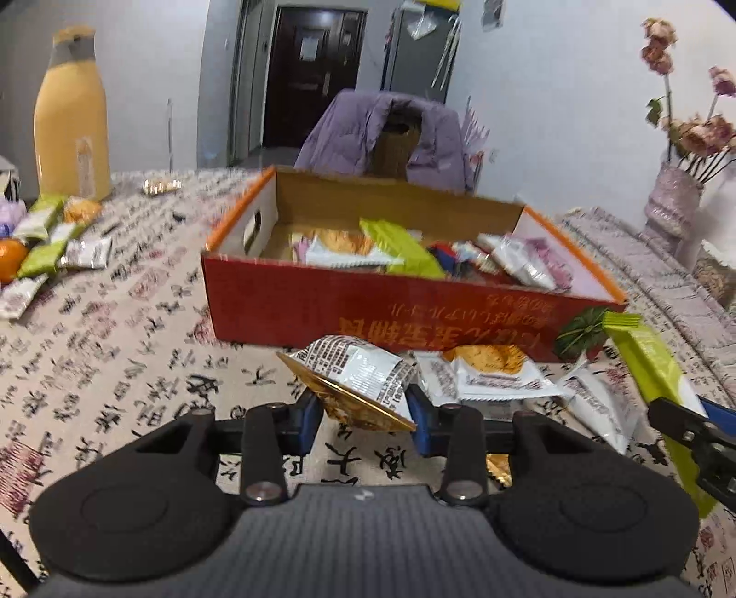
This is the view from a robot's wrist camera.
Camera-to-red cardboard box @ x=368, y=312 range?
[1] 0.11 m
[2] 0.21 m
2
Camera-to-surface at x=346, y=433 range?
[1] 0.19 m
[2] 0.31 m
1
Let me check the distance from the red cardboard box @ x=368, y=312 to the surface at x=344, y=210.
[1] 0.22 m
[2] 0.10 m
1
